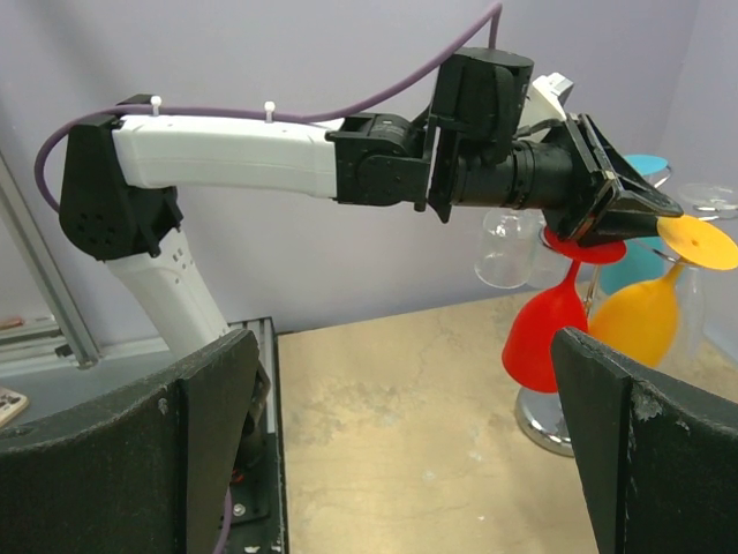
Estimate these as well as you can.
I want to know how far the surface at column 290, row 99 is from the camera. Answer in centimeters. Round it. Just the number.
73
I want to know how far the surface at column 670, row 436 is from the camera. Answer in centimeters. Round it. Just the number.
8
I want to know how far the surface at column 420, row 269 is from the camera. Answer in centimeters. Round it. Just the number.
93
